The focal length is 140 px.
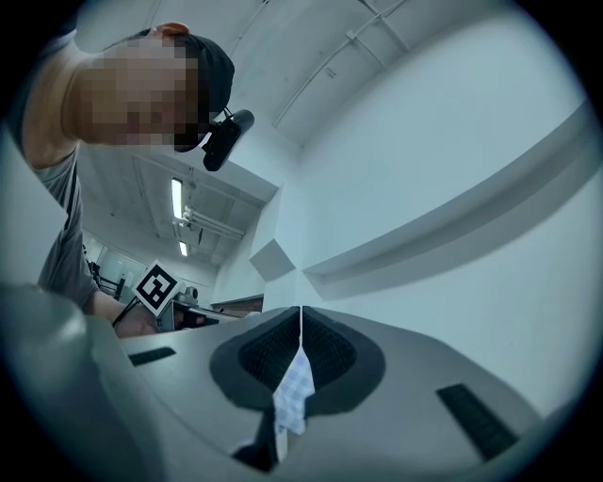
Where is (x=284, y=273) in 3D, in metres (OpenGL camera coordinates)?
(-0.084, -0.159, -0.646)

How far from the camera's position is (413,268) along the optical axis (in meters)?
0.279

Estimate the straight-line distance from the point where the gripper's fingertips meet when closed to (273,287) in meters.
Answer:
0.598

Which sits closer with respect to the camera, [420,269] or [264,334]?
[264,334]

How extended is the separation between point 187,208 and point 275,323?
3.101 metres

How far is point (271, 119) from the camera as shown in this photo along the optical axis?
1.269m

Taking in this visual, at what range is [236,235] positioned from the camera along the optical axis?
8.395ft

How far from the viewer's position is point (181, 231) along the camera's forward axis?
2694 millimetres

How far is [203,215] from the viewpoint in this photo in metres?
2.448

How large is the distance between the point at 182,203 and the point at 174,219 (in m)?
0.516

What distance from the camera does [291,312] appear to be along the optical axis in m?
0.096

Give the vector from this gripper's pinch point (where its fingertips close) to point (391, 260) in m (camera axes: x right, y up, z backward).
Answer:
(0.236, -0.001, -0.221)

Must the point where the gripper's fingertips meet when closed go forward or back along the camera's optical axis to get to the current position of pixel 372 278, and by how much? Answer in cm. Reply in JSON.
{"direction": "forward", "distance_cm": 24.5}

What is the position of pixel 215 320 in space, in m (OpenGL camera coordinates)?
(-0.131, -0.123, -0.178)

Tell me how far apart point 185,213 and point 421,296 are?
3254 mm

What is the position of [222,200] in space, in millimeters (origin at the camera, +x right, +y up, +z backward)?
(-1355, 658, -2207)

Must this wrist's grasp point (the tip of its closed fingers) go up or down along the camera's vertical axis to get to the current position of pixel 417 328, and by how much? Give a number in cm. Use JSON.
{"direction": "down", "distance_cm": 13.7}

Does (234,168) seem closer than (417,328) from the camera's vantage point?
No

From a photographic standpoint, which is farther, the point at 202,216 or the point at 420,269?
the point at 202,216

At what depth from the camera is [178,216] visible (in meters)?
2.253

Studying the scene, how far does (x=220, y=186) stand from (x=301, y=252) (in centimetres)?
210.5

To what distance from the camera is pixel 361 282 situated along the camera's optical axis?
1.222 feet

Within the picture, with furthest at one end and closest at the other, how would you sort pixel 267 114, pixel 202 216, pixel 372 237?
pixel 202 216 → pixel 267 114 → pixel 372 237

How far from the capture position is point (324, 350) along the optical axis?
7.6 centimetres

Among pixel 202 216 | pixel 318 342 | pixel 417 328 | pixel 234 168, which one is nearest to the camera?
pixel 318 342

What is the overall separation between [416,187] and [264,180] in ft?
2.681

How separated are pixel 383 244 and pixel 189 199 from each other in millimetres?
2945
